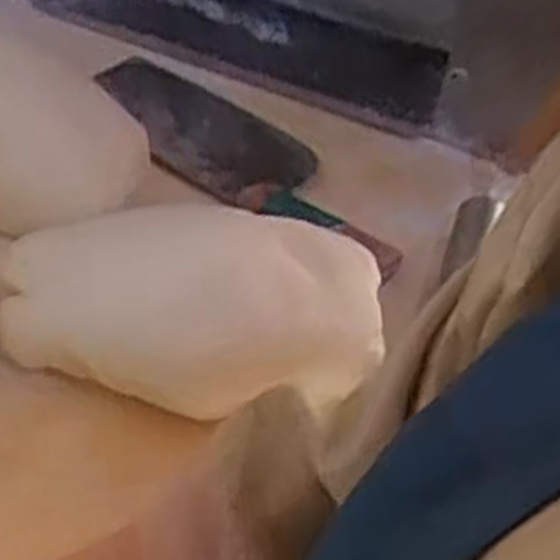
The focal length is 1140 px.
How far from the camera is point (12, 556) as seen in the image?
1.938 feet

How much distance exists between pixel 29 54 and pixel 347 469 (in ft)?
1.90

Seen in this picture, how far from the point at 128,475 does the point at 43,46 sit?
0.41 metres

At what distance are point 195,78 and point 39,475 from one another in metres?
0.39

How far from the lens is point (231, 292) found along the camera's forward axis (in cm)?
66.2

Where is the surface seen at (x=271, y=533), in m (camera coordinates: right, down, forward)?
(-0.003, 0.096, 0.424)

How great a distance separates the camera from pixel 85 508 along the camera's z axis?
0.61m

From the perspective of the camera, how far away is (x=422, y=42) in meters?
0.89

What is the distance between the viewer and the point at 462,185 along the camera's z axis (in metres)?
0.87

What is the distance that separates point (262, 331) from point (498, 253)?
346 millimetres

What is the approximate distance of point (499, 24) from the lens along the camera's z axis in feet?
2.93

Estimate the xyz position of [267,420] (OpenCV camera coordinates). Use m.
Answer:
(-0.005, 0.057, 0.462)

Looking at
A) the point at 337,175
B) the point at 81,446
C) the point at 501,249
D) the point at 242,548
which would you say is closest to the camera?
the point at 501,249

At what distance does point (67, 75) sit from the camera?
0.88 meters

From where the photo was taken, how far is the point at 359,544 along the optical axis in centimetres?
32.1

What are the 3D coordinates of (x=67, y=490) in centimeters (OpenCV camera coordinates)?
(-11.8, 11.7, 61.9)

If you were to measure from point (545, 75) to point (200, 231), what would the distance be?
35.2 centimetres

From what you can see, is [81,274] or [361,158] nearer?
[81,274]

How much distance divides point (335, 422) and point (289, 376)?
0.23 metres

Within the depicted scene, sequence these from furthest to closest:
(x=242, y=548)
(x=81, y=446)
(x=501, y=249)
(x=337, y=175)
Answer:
(x=337, y=175)
(x=81, y=446)
(x=242, y=548)
(x=501, y=249)

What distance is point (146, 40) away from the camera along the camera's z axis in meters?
0.93

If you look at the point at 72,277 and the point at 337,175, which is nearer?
the point at 72,277

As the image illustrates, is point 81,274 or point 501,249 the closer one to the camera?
point 501,249
